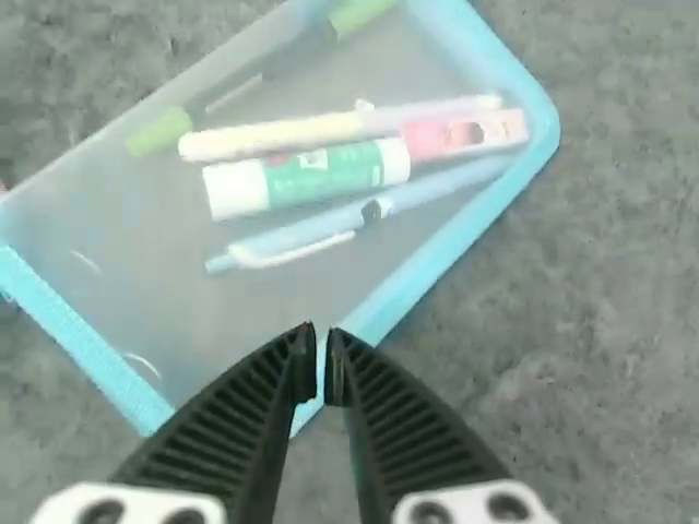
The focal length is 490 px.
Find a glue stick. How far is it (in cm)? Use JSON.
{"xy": [307, 180], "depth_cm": 20.6}
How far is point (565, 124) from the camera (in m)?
0.245
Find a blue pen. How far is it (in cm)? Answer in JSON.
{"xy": [360, 213], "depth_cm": 21.5}
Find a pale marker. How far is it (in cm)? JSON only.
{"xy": [285, 133], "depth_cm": 21.3}
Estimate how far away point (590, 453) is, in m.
0.209
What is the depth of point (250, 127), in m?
0.213
